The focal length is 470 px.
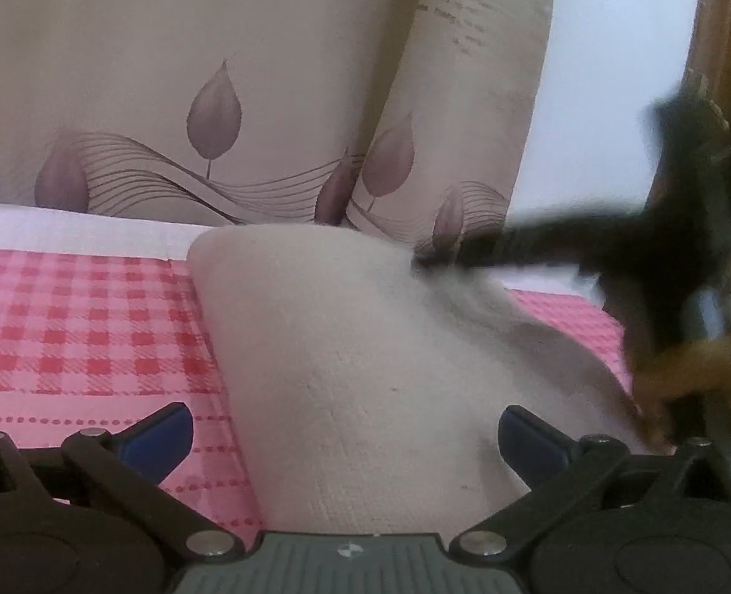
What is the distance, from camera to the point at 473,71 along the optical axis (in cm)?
46.4

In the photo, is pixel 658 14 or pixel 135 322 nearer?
pixel 135 322

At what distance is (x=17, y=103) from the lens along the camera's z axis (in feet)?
0.924

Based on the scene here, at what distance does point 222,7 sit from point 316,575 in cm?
42.7

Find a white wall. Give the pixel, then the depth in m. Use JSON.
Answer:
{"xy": [604, 68], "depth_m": 0.585}

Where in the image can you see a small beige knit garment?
(355,331)

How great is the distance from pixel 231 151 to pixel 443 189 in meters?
0.250

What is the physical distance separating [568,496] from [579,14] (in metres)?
0.678

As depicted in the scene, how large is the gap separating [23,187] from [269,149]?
0.243m

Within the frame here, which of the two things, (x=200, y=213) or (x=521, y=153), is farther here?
(x=521, y=153)

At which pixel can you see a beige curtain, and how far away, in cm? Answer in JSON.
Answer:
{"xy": [205, 68], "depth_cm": 36.2}

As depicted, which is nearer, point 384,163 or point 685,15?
point 384,163

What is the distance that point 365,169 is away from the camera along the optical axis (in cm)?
46.4

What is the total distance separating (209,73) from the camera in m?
0.365

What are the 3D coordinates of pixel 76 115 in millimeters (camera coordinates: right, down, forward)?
(-250, -158, 321)

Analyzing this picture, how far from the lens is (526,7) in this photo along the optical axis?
45.6cm

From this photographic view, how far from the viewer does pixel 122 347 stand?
0.737 feet

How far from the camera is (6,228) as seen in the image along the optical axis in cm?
28.5

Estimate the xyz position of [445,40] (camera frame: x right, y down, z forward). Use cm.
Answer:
(8.0, -25.3, 40.1)

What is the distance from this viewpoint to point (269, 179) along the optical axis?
446 mm

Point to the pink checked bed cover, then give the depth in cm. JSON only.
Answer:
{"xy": [12, 318], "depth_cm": 20.5}
